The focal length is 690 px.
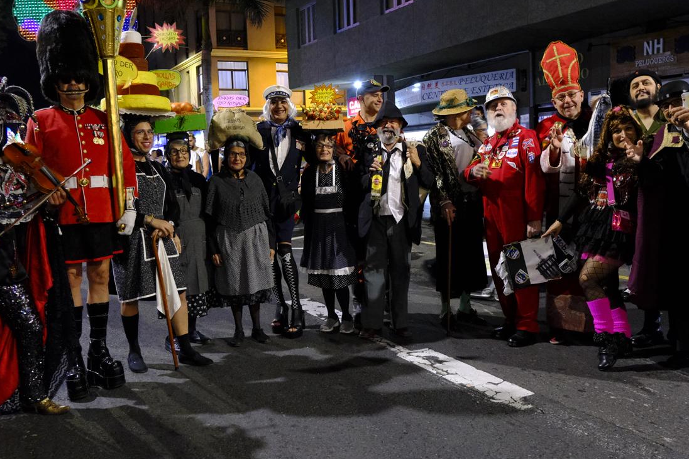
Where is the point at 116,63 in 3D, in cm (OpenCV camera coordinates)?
(-177, -129, 532)

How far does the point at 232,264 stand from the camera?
6.05 metres

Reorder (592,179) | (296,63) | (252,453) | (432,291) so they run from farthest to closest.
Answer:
1. (296,63)
2. (432,291)
3. (592,179)
4. (252,453)

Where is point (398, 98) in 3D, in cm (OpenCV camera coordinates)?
(165, -398, 2096)

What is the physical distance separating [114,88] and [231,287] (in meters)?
2.07

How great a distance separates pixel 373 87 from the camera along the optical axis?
249 inches

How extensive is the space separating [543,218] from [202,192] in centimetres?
309

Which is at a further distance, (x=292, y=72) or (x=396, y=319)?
(x=292, y=72)

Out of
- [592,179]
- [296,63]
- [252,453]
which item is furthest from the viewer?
[296,63]

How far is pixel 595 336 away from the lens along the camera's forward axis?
5.33m

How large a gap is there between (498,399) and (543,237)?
69.7 inches

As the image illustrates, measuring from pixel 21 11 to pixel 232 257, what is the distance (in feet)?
8.41

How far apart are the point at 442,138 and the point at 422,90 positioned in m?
13.5

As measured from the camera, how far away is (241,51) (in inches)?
1426

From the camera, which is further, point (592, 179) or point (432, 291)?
point (432, 291)

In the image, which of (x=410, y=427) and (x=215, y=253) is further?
(x=215, y=253)

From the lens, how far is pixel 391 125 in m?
6.11

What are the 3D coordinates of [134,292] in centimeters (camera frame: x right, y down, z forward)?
(-163, 49, 528)

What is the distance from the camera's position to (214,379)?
5.11m

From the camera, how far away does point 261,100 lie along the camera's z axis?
36.3 m

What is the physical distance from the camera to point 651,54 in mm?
13370

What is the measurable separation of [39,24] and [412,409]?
3.76 meters

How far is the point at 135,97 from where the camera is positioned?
214 inches
